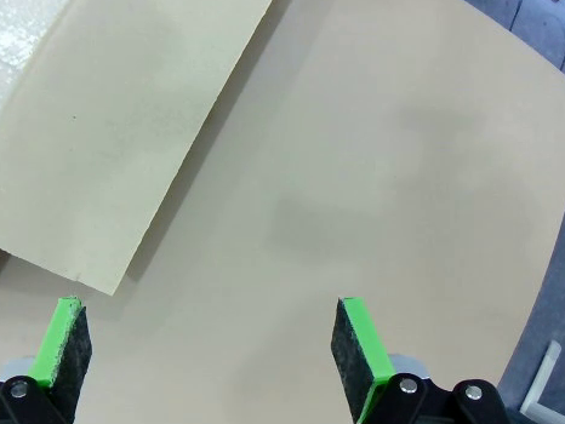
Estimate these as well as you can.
what's the real distance pixel (398, 198) to pixel (420, 228)
Report lengths in m. Round it. Digits only.
0.03

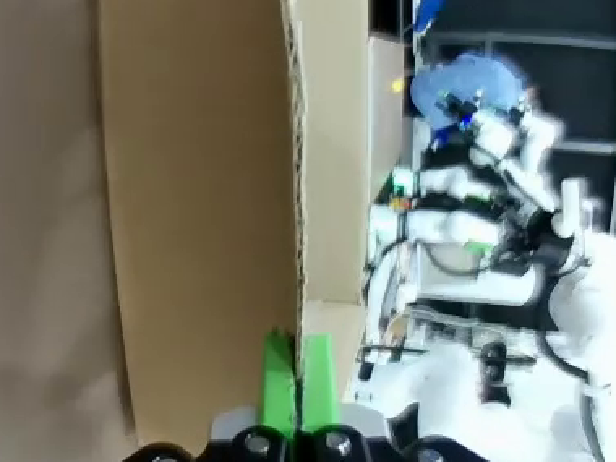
what's the real distance pixel (57, 294) to pixel (449, 312)
Report lengths in m. Round it. Digits only.
4.67

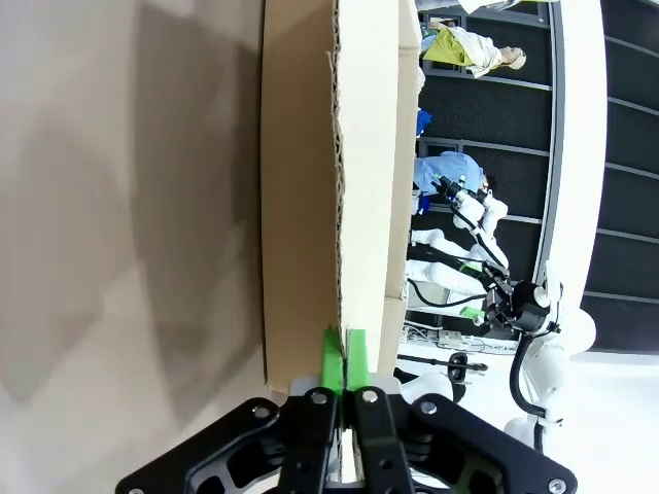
what's the real distance pixel (482, 398) to pixel (511, 135)
Report lengths in m. Round it. Digits only.
3.08

